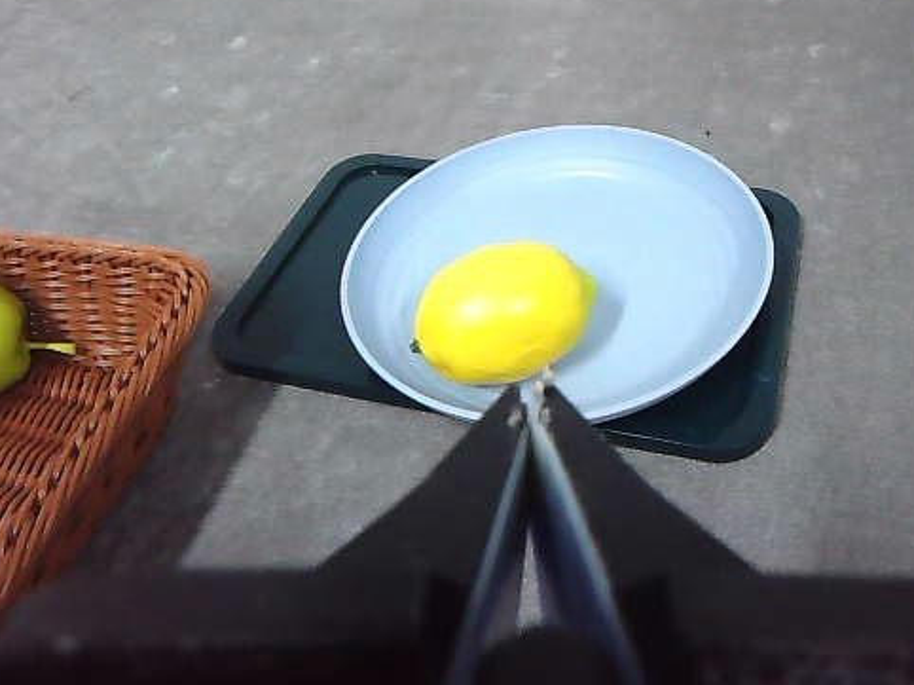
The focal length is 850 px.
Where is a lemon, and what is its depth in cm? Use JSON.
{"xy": [501, 315], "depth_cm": 33.6}
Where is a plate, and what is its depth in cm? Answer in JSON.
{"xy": [668, 236], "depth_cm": 41.7}
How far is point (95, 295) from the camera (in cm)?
39.7
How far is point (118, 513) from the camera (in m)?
0.357
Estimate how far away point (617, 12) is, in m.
0.618
